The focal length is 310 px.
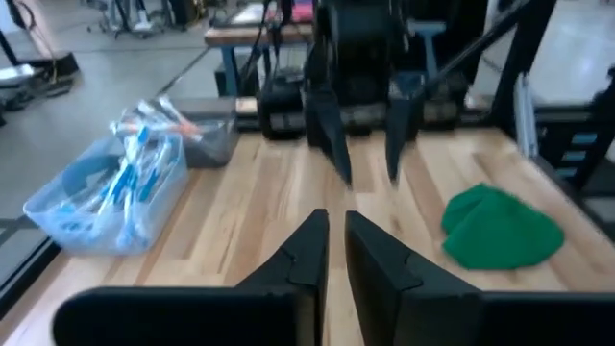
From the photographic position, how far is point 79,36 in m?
4.993

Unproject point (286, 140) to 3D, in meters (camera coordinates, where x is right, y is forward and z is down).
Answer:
(-0.023, 0.323, -0.036)

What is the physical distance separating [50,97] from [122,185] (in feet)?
12.754

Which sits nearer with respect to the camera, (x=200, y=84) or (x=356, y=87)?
(x=356, y=87)

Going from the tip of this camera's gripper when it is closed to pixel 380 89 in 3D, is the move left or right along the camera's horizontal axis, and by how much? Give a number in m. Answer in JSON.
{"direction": "right", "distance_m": 0.054}

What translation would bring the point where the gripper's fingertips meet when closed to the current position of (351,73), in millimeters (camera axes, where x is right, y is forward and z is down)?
(27, 170, -111)

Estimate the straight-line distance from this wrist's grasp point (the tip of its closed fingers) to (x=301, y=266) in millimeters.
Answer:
44

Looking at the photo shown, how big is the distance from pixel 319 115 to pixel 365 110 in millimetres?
47

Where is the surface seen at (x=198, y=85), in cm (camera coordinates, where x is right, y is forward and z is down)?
(-118.8, 332.2, -96.9)

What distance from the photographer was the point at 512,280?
357mm

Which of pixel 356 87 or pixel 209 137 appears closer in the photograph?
pixel 356 87

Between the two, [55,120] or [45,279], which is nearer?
[45,279]

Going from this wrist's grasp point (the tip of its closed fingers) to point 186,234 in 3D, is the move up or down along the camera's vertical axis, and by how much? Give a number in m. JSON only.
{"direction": "down", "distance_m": 0.064}

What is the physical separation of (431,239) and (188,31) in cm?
591.5

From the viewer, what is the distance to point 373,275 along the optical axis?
73 mm

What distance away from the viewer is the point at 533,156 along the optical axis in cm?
55.3

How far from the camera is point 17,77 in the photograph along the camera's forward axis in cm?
332.8

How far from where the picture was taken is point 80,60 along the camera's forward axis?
4312 mm

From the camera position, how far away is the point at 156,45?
4826 mm

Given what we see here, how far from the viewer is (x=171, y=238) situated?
0.432m

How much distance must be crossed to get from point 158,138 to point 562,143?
81.2 centimetres

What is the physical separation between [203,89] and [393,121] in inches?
128.34

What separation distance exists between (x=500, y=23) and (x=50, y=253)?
774mm

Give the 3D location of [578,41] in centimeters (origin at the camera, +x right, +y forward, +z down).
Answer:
(323.7, 370.0, -160.6)

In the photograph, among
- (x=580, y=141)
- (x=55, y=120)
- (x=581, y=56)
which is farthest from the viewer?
(x=581, y=56)

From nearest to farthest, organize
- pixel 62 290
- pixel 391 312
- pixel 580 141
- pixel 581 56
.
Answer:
pixel 391 312, pixel 62 290, pixel 580 141, pixel 581 56

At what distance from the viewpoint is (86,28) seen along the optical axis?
5.131 m
